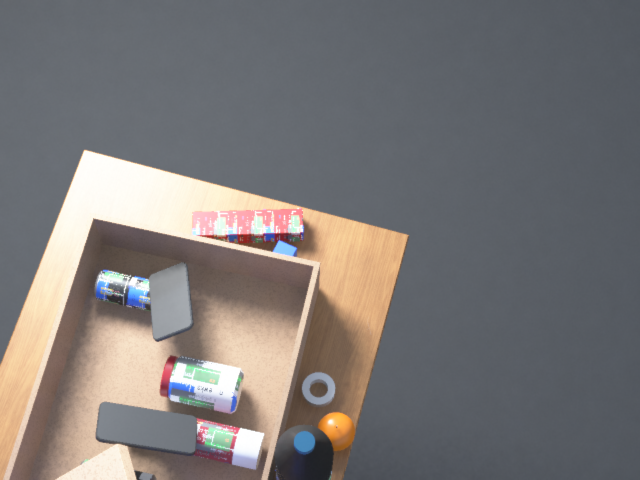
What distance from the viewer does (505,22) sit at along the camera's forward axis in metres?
3.33

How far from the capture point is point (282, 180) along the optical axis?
3.15 m

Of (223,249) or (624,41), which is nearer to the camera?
(223,249)

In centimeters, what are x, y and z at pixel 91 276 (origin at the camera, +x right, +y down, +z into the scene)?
(-39.9, 6.4, 222.2)

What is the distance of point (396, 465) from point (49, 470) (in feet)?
3.31

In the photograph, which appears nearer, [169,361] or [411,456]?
[169,361]

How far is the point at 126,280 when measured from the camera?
2175mm

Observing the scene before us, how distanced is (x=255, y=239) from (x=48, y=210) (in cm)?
102.4

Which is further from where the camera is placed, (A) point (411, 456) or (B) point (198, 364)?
(A) point (411, 456)

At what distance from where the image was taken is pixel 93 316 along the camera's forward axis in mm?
2204

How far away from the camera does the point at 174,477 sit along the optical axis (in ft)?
6.89

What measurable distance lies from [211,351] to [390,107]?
1.23 m

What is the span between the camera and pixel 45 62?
326.6 centimetres

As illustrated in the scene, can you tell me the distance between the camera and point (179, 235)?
2137 millimetres

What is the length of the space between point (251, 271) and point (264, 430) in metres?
0.28

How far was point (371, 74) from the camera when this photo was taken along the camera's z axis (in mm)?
3269

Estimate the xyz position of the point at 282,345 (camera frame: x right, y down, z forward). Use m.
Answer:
(-0.065, 0.182, 2.190)
